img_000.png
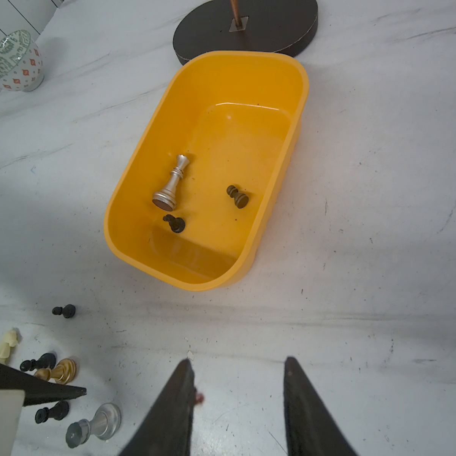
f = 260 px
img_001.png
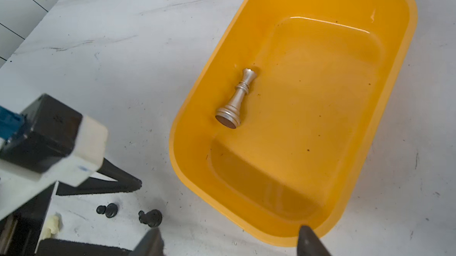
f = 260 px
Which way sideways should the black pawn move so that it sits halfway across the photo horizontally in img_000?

right

